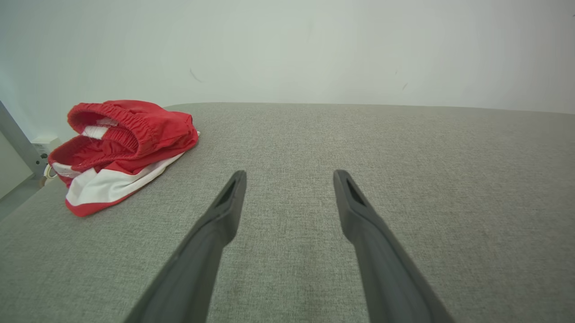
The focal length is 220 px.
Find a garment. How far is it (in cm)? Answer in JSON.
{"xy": [136, 136], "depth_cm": 19.7}
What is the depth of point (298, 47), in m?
0.520
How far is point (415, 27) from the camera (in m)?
0.479
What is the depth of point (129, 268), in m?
0.161
